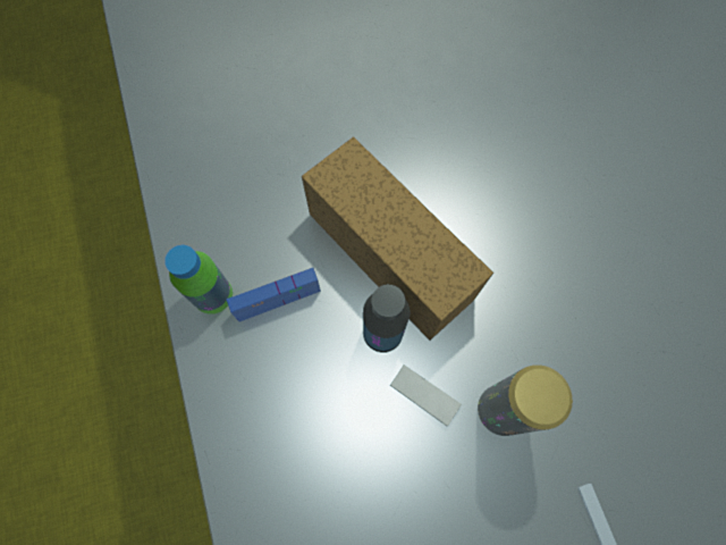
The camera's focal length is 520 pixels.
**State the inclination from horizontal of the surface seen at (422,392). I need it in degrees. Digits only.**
0

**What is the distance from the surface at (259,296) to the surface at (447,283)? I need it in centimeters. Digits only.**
19.9

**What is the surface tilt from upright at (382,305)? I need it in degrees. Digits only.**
89

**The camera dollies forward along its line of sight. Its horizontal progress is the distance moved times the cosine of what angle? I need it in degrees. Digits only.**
70

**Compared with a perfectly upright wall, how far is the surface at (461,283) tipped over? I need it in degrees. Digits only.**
90

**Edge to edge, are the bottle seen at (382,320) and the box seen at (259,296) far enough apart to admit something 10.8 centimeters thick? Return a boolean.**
False

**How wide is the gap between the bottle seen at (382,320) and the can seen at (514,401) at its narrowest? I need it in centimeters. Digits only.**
10.2

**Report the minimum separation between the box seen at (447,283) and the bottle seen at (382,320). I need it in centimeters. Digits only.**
0.9

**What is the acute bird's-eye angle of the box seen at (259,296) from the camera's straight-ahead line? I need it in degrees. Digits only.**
68

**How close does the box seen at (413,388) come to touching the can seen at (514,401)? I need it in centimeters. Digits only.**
1.7

